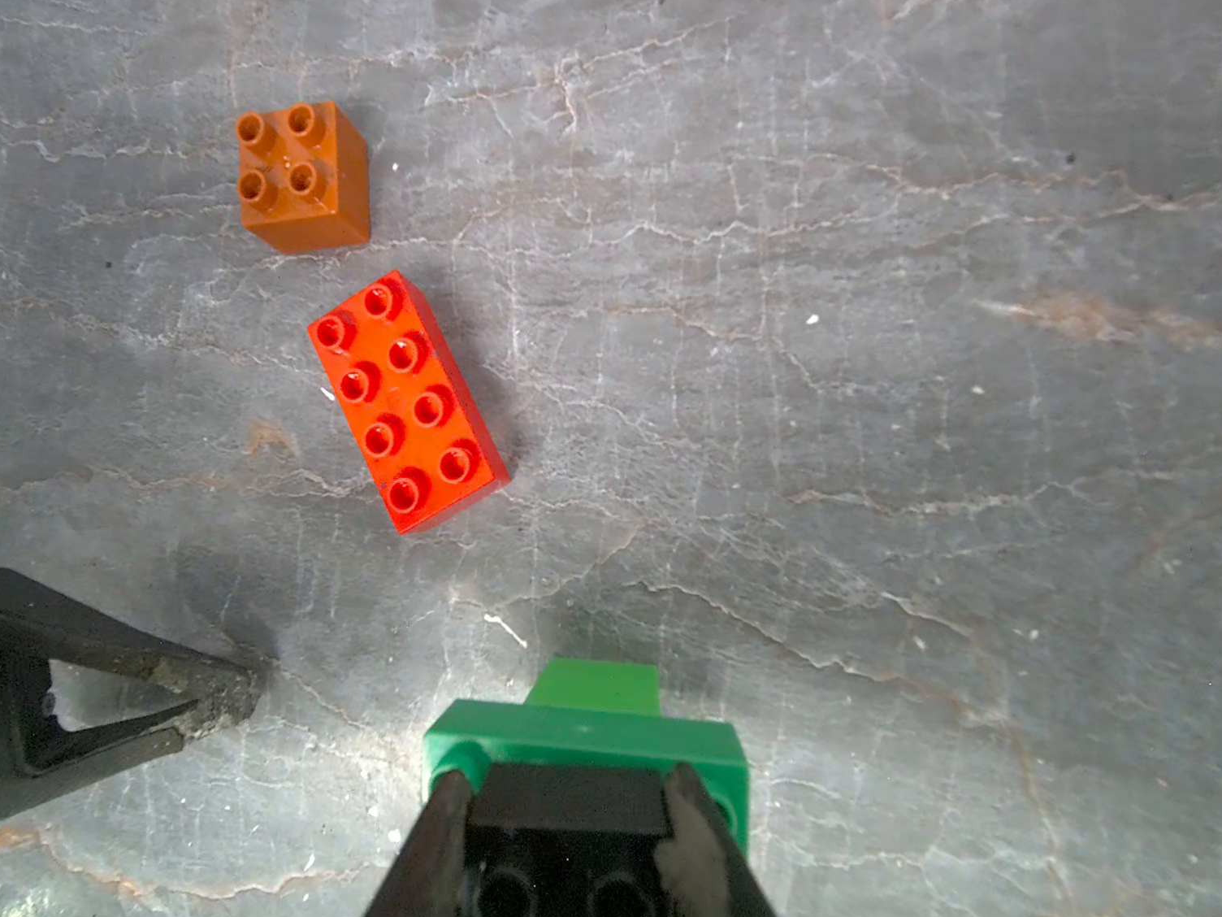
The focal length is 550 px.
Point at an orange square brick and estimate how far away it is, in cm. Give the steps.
Position in the image: (302, 184)
Opposite edges: (238, 182), (367, 174)
Size in the image = √((367 − 238)² + (182 − 174)²) = 129 px
Actual size ≈ 3.7 cm
Distance from the camera = focal length × actual size / size in the image = 550 × 3.7 / 129 = 15.8 cm
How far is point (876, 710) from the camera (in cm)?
15.0
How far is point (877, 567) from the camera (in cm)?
15.1
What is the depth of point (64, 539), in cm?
19.2
